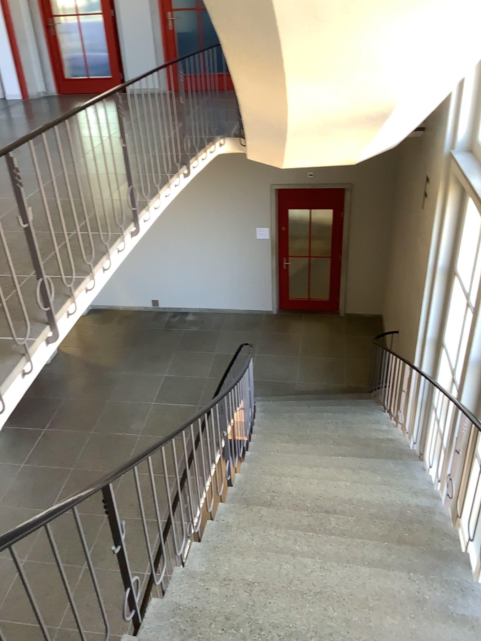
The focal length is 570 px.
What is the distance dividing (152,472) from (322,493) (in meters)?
1.96

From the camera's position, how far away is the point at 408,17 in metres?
2.61

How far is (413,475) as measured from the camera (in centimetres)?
484

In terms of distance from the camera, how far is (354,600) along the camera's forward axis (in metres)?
2.85

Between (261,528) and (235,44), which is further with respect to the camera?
(261,528)

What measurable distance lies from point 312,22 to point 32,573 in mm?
2562

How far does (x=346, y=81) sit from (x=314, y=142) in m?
1.47

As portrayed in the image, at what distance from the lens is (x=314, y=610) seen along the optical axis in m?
2.74

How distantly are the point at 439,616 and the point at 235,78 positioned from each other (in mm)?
3306

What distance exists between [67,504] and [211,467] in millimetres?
2010

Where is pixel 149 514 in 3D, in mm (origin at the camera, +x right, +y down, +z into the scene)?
(-422, 904, 2653)

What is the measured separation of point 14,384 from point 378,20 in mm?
2414

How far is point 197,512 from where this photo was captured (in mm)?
3606

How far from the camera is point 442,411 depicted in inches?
172

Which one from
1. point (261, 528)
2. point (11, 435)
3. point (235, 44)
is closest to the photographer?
point (11, 435)

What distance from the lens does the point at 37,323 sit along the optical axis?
2849 millimetres

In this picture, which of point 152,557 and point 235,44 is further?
point 235,44

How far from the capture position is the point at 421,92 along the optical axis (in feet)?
12.0

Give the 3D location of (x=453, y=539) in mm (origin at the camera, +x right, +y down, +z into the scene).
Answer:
(1355, 1392, 3633)

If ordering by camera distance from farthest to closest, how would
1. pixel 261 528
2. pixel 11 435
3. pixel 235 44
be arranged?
pixel 261 528
pixel 235 44
pixel 11 435

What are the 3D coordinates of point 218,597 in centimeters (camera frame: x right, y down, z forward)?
(-11, 136, 281)

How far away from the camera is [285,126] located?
4385mm
